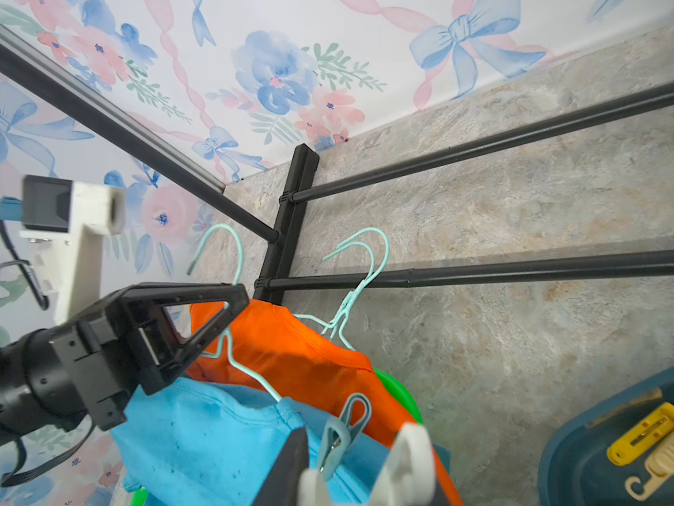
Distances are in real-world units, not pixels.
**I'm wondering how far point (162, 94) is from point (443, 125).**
About 54.9 centimeters.

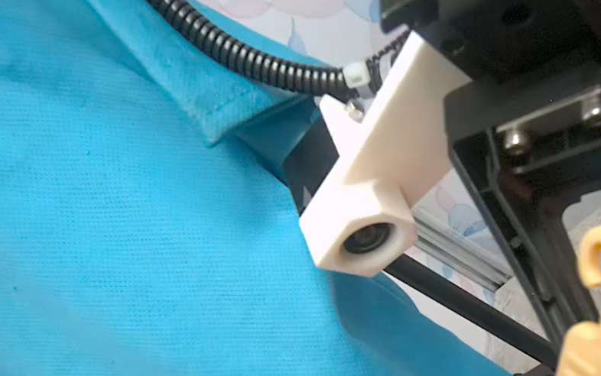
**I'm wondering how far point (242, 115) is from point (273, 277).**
About 6.0 centimeters.

